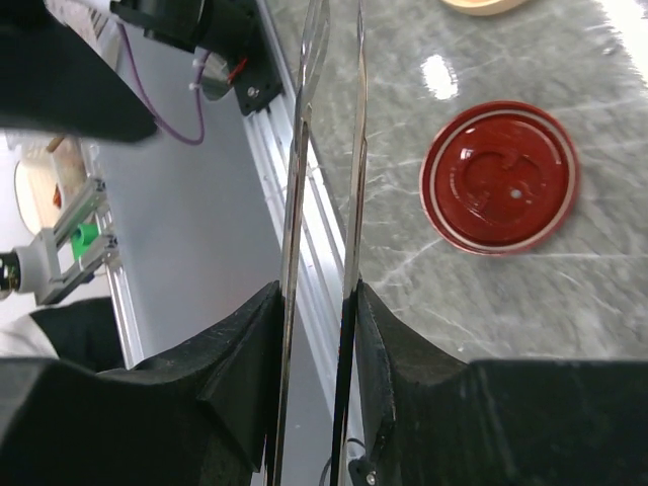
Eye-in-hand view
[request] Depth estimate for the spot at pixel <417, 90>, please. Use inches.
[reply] Somewhere near 14.0 in.
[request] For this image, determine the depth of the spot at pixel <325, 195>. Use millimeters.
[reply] It's about 428 mm away.
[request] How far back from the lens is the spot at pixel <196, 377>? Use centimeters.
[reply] 6.3 cm or so.
